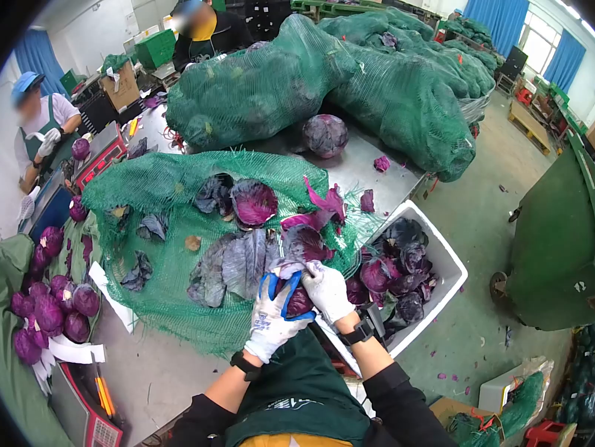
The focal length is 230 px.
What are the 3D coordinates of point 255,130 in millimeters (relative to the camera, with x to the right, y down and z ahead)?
(-122, -268, 614)

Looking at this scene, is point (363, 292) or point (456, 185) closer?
point (363, 292)

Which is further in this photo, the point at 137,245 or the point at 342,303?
the point at 137,245

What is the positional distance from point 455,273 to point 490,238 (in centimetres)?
118.8

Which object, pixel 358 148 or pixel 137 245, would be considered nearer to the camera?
pixel 137 245

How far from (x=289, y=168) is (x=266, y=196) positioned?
95mm

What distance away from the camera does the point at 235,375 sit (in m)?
0.33

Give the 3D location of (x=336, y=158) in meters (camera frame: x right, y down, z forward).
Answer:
(0.121, -0.206, 0.702)

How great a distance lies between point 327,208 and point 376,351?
0.34 meters

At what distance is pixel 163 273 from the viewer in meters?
0.48

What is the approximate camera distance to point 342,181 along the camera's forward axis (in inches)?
25.36

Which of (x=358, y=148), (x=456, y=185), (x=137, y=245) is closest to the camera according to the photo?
(x=137, y=245)

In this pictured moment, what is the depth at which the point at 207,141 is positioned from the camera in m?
0.67

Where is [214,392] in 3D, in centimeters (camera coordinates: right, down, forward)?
(-15.6, 29.7, 30.5)

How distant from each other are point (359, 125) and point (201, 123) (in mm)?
532

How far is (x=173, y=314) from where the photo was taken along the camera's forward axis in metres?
0.41

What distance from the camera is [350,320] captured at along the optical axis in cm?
36.3

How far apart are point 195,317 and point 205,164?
35.7 cm

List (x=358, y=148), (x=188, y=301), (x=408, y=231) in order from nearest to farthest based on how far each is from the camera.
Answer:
(x=188, y=301) < (x=358, y=148) < (x=408, y=231)

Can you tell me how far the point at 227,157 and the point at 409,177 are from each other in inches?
21.52

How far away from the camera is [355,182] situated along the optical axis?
2.093ft

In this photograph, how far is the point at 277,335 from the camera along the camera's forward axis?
0.37m

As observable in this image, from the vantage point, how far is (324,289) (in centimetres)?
37.4
